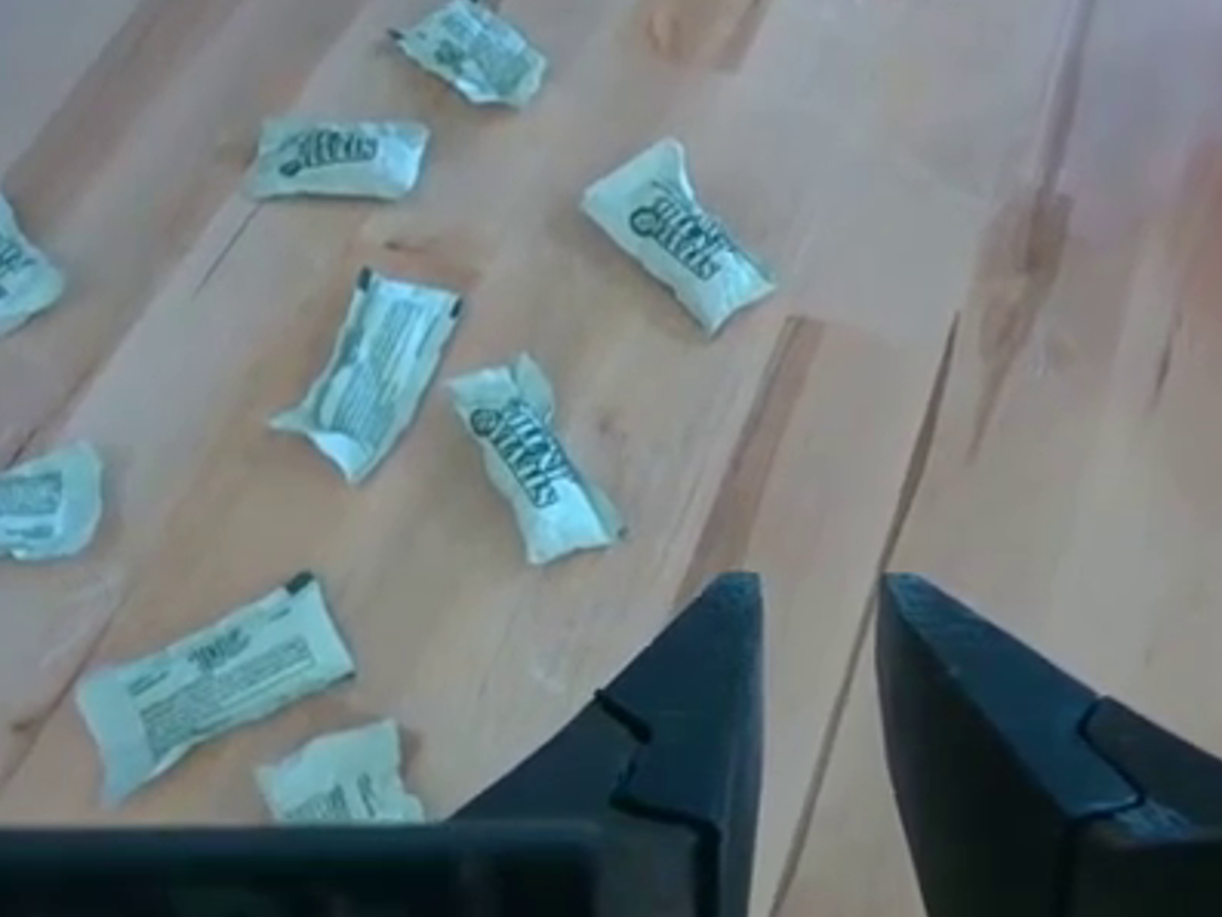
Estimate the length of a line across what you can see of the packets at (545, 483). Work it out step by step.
Real size ≈ 5.2 cm
Opposite edges: (491, 367), (577, 551)
Size in pixels = √((577 − 491)² + (551 − 367)²) = 203 px
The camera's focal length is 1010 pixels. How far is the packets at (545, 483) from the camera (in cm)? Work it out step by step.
Distance = focal length × real size ÷ size in pixels = 1010 × 5.2 ÷ 203 = 25.9 cm
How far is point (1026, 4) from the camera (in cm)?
32.2
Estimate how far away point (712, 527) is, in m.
0.248
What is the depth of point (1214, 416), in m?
0.255
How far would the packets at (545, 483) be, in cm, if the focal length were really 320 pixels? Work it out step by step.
Distance = focal length × real size ÷ size in pixels = 320 × 5.2 ÷ 203 = 8.2 cm
